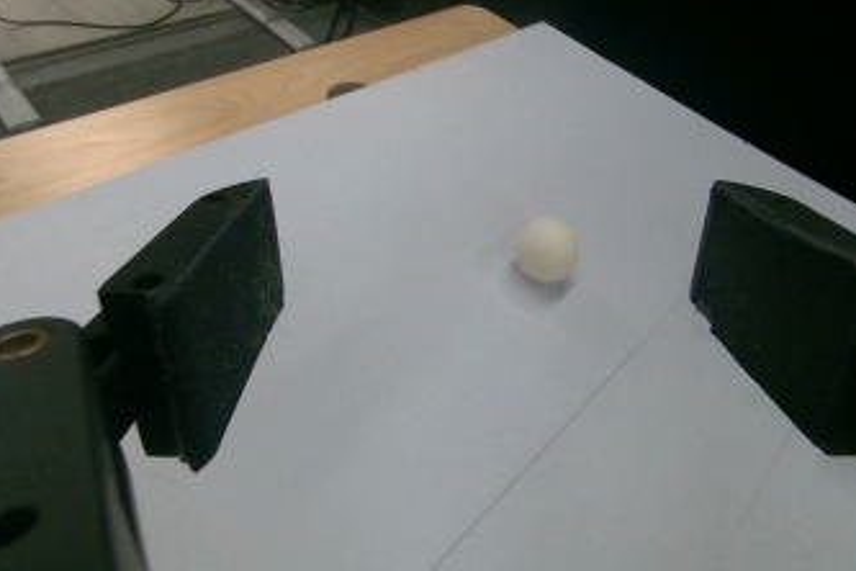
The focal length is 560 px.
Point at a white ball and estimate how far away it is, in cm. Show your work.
Pixel: (548, 248)
Edges: (533, 279), (562, 221)
Span in the image = √((562 − 533)² + (279 − 221)²) = 65 px
Real span ≈ 3.9 cm
Distance = focal length × real span / span in the image = 560 × 3.9 / 65 = 33.6 cm
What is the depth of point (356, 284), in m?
0.331
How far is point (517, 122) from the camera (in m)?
0.479
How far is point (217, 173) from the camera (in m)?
0.375
